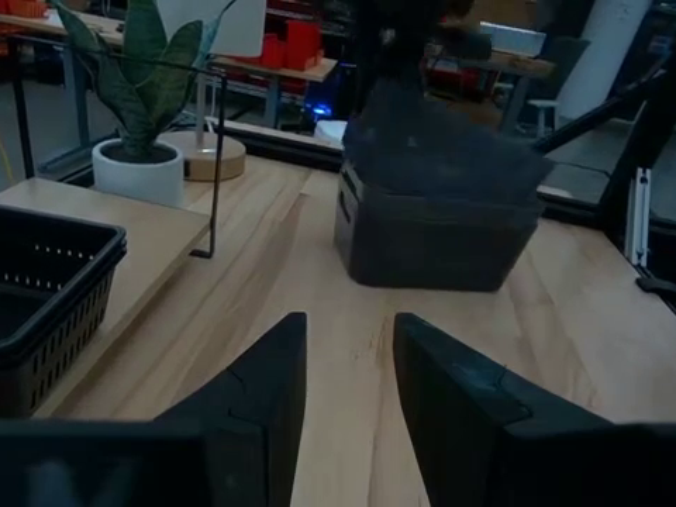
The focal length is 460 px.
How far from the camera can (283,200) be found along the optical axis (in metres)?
0.633

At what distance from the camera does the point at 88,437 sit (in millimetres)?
34

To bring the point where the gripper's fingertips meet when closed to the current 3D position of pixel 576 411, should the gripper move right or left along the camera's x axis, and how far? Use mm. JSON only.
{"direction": "right", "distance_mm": 28}

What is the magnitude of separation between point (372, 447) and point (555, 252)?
1.526 ft

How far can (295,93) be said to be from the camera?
2563 mm

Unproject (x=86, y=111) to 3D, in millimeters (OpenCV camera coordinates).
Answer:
(-1356, -763, 2383)

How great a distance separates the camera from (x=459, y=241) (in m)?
0.454

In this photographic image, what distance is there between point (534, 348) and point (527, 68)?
180.5 centimetres

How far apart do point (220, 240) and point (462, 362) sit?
0.455 metres

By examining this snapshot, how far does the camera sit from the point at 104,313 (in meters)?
0.294

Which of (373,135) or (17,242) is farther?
(373,135)

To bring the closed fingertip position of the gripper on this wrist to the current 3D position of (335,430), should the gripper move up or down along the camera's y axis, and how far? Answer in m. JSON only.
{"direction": "down", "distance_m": 0.101}

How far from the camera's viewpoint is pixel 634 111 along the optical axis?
69.4cm

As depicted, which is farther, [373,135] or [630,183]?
[630,183]

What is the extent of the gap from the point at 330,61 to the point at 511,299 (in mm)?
2099

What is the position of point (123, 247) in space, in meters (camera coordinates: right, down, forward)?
(-0.134, -0.004, 0.276)

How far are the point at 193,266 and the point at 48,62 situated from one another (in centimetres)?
405.4

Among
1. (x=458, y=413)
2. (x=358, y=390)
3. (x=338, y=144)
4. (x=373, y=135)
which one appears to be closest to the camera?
(x=458, y=413)

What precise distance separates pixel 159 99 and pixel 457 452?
0.436 metres

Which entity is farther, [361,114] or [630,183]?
[630,183]

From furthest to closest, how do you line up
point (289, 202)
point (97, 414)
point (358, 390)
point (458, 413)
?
point (289, 202)
point (358, 390)
point (97, 414)
point (458, 413)

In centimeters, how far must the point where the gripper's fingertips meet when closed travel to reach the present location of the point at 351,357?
27.8

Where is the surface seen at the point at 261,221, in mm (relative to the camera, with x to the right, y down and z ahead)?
(-97, -40, 567)

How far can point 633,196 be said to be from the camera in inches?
27.28

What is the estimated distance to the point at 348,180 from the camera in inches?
18.51

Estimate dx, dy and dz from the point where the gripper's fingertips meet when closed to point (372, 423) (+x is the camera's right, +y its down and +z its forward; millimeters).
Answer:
(20, 100, 213)

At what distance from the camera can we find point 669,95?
0.662 meters
